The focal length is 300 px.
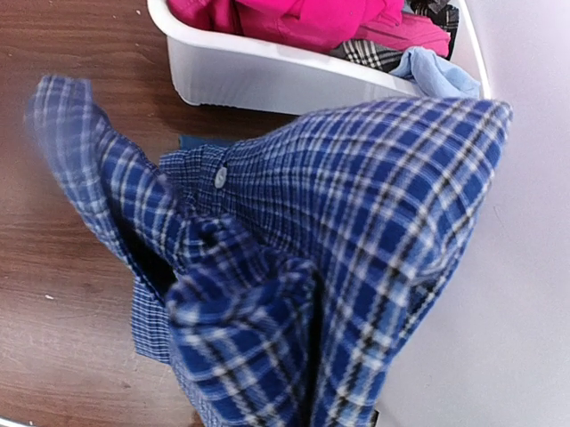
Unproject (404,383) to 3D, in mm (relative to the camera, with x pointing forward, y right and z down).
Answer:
(353, 161, 240)

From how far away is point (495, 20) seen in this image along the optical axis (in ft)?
0.900

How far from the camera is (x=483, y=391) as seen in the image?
0.239m

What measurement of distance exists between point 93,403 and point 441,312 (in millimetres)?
429

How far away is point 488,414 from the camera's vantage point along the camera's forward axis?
0.731 feet

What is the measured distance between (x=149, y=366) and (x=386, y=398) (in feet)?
1.102

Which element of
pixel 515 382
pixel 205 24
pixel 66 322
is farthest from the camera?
pixel 66 322

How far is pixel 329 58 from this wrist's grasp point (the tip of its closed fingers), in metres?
0.191

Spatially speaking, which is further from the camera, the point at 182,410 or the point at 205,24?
the point at 182,410

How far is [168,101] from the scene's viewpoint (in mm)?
306

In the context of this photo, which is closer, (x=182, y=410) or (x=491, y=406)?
(x=491, y=406)

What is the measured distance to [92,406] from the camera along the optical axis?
0.249 meters

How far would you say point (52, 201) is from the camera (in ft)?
0.834

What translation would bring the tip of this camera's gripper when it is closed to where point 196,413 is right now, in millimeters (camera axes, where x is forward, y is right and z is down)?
(203, -113, 187)

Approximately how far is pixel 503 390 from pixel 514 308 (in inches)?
3.51

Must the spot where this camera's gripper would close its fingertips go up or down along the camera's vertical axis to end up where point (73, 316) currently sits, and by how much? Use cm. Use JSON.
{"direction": "down", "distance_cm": 5.8}

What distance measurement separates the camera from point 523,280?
23.0 cm

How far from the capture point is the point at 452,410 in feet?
0.875

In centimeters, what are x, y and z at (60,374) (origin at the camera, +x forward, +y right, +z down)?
(24.0, -26.2, 18.5)

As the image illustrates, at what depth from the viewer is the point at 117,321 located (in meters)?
0.273

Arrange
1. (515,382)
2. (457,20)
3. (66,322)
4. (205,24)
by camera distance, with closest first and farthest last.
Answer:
(205,24) → (515,382) → (66,322) → (457,20)

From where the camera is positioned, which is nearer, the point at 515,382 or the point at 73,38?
the point at 515,382

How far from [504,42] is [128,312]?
541 mm

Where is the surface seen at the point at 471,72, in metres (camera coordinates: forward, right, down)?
(0.285, 0.215, -0.164)

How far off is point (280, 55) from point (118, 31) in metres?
0.258

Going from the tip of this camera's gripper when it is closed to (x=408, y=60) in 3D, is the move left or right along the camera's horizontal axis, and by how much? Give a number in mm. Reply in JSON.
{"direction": "right", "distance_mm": 87}

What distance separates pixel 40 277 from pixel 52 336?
6.8cm
